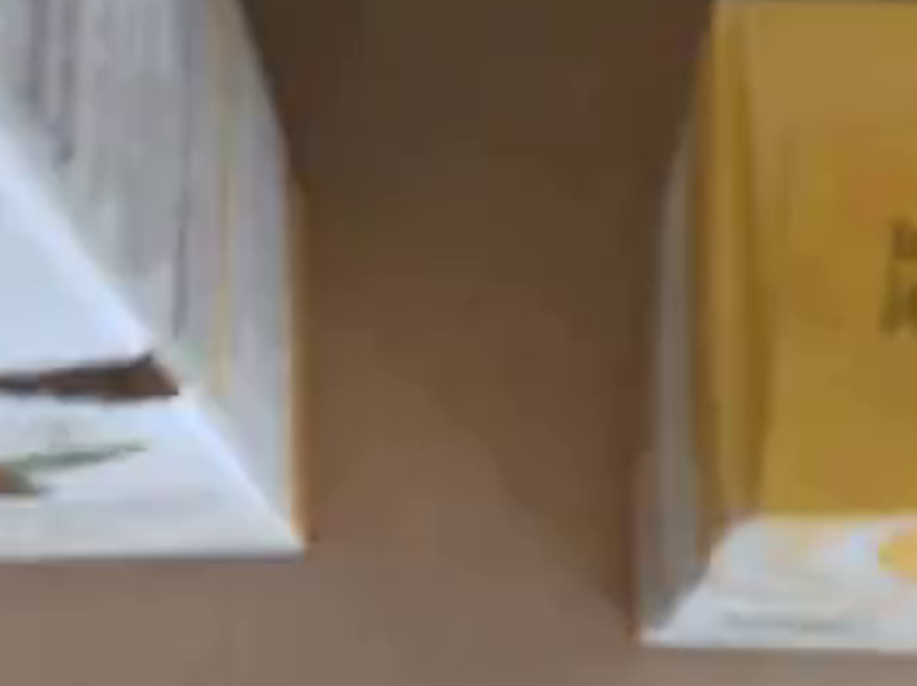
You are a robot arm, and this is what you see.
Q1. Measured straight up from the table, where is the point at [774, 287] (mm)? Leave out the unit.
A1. 135

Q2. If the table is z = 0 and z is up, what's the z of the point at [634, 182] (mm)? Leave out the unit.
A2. 0

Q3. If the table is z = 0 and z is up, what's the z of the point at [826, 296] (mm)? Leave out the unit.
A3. 136

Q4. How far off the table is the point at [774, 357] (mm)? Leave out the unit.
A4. 135

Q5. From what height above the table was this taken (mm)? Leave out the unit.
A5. 297

